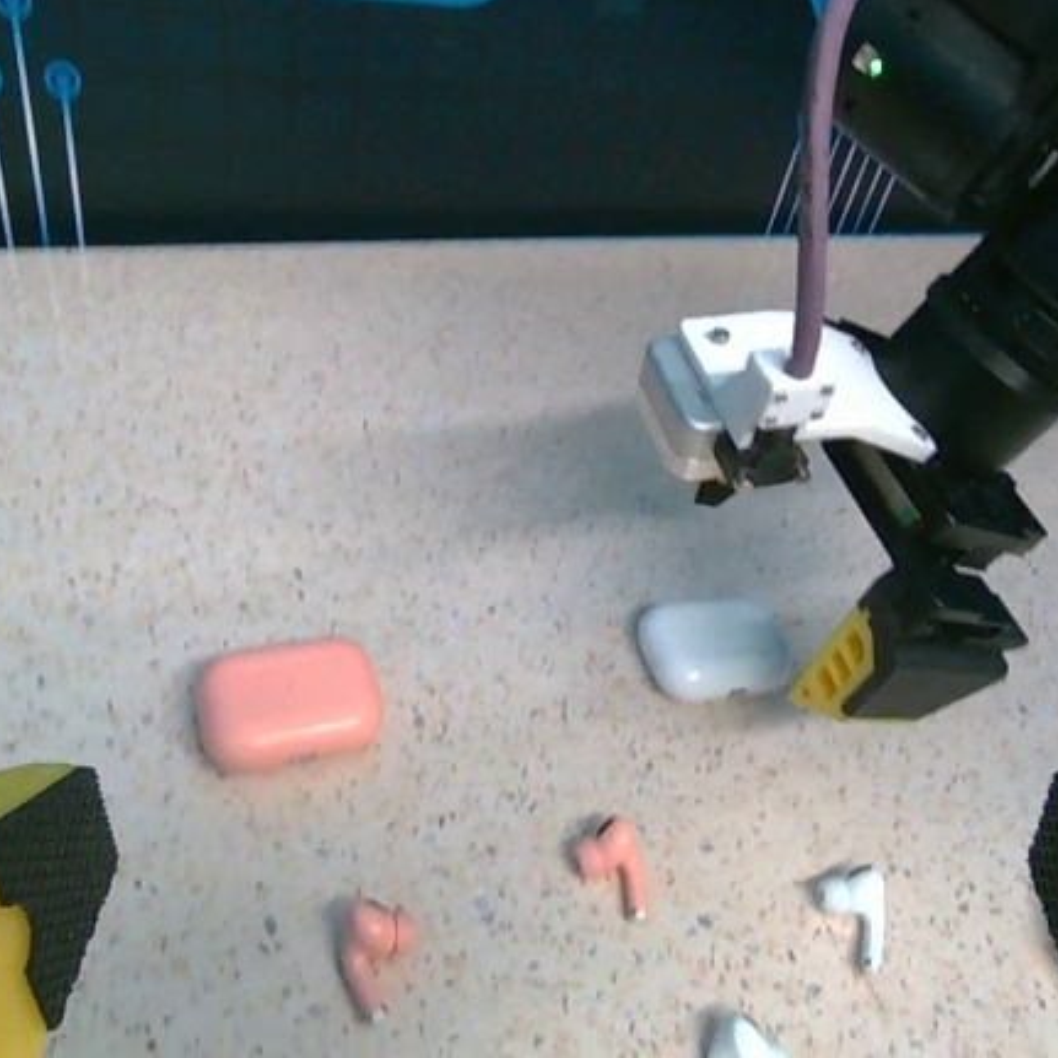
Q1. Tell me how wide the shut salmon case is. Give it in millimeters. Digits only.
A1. 41

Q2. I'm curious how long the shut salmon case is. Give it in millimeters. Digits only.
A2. 59

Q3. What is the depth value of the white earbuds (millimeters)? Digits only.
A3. 316

